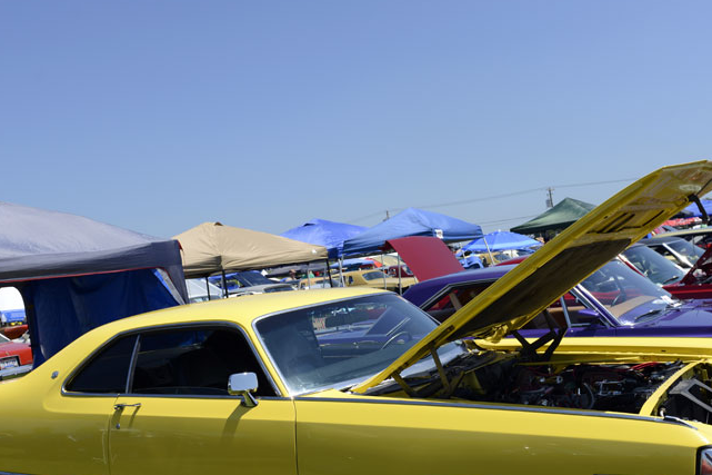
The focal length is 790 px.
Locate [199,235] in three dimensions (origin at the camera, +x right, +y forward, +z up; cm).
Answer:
(-289, 1462, 3)

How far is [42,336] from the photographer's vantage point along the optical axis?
405 inches

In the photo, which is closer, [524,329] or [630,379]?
[630,379]

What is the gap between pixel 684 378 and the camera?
4021mm

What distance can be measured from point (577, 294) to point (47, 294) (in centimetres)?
710

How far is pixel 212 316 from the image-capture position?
414cm

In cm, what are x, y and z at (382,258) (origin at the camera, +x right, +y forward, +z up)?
(126, 3742, -101)

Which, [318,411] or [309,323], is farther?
[309,323]

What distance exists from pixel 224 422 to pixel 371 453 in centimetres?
81

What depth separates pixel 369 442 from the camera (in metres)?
3.29

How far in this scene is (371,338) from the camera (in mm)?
4288

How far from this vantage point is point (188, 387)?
4.10m

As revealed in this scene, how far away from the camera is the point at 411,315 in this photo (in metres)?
4.62

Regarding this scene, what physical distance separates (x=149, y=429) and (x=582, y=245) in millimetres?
2295

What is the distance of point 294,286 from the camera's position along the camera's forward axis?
34220 mm

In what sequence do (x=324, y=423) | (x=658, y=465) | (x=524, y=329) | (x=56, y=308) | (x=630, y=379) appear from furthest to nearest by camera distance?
1. (x=56, y=308)
2. (x=524, y=329)
3. (x=630, y=379)
4. (x=324, y=423)
5. (x=658, y=465)

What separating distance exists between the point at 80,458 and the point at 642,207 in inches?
122

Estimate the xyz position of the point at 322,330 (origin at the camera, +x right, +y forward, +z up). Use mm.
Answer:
(-178, 4216, -500)

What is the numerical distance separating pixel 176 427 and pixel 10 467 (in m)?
1.37

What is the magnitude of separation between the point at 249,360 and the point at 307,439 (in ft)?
2.24

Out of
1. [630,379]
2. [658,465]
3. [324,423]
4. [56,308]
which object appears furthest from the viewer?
[56,308]

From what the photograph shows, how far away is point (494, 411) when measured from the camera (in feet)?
10.4

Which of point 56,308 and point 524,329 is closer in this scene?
point 524,329
